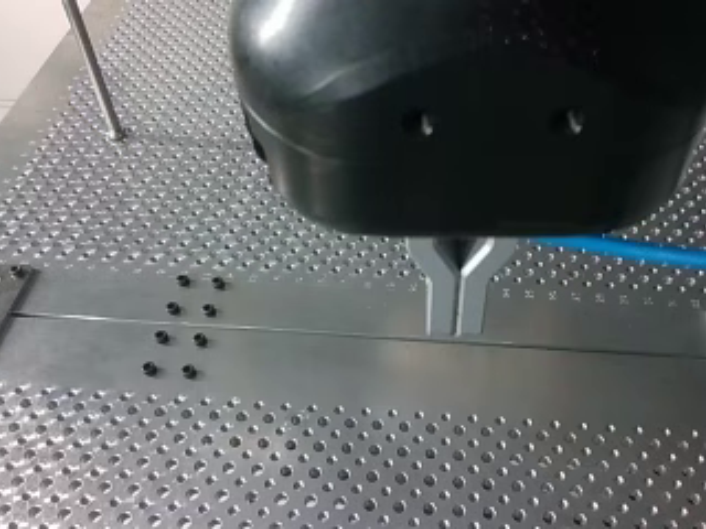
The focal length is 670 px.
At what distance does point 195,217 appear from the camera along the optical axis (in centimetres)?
64.5

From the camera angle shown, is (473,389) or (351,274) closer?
(473,389)

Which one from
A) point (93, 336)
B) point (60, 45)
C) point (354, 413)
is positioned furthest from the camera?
point (60, 45)

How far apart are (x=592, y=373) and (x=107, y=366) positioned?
376 mm

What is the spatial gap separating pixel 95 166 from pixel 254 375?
313 mm

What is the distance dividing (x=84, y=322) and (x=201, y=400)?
129 mm

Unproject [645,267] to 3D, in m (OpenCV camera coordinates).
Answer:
(0.260, 0.003, 0.580)

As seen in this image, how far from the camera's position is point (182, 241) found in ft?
2.05

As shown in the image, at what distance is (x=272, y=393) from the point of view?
51.1 cm

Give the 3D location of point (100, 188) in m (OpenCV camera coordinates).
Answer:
(-0.244, -0.073, 0.676)

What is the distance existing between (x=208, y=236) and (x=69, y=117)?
252 mm

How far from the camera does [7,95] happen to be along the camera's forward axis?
6.264ft

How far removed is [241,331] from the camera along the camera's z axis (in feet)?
1.81

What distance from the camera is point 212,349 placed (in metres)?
0.54

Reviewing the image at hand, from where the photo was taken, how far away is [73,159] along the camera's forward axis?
70.8cm

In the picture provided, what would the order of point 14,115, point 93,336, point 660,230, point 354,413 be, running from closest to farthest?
1. point 354,413
2. point 93,336
3. point 660,230
4. point 14,115

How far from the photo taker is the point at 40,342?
552 millimetres

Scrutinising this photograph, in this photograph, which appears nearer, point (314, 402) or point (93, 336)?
point (314, 402)

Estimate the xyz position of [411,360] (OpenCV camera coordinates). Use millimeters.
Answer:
(46, 76, 525)

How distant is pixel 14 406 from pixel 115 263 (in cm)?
14.8

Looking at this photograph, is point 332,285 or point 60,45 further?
point 60,45

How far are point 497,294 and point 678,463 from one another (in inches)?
7.57

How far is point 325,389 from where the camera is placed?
0.51m
